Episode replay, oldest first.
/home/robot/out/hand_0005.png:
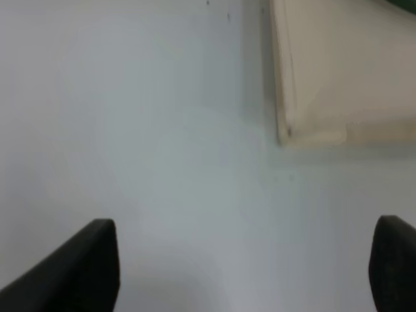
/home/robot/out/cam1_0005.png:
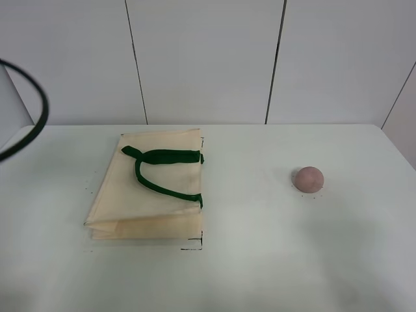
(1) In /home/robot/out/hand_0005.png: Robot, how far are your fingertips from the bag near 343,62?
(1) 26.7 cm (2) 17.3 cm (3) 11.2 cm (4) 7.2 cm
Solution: (1)
